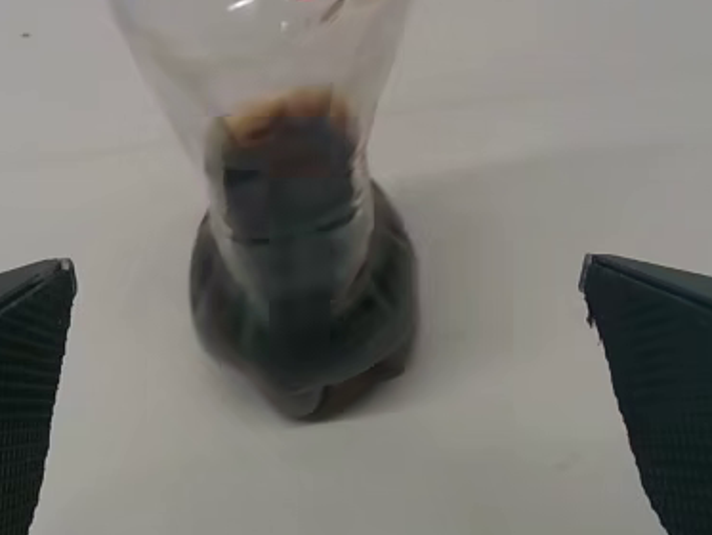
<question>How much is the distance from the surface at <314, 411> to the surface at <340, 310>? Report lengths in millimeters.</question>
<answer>Approx. 31 millimeters.</answer>
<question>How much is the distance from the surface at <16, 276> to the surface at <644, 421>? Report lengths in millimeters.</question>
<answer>Approx. 77 millimeters.</answer>
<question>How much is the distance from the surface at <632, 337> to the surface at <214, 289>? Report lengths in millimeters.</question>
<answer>Approx. 109 millimeters.</answer>
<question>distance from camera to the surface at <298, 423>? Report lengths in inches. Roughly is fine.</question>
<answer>Approx. 7 inches.</answer>
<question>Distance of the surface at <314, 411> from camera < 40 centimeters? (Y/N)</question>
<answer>Y.</answer>
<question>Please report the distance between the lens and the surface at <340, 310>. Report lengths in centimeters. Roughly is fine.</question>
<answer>Approx. 17 centimeters.</answer>
